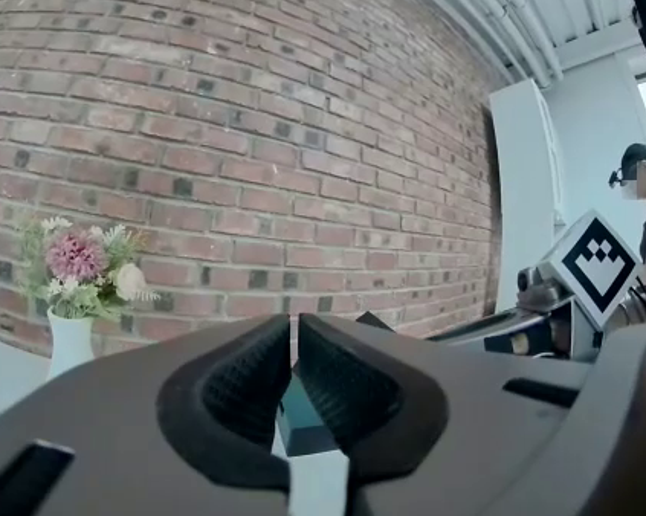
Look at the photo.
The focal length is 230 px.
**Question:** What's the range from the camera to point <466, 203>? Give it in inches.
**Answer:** 37.9

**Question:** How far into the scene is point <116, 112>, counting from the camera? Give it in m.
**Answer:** 0.301

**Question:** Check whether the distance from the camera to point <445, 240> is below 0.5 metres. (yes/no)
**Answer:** No.

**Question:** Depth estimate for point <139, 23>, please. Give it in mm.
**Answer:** 261

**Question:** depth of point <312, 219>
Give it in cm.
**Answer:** 56.8

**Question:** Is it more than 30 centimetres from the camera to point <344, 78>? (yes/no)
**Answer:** Yes.

